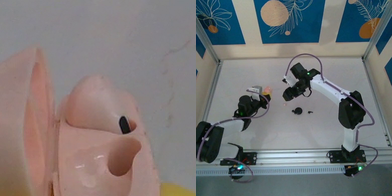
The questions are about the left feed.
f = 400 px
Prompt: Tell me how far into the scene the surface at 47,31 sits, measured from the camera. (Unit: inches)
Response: 14.3 in.

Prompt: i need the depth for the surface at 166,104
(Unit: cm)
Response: 34.7 cm.

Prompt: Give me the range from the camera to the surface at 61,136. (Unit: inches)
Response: 3.4 in.

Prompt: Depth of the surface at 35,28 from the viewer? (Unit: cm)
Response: 36.1 cm.

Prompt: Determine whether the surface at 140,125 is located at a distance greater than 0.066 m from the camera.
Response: Yes.

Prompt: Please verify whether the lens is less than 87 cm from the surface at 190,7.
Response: Yes.

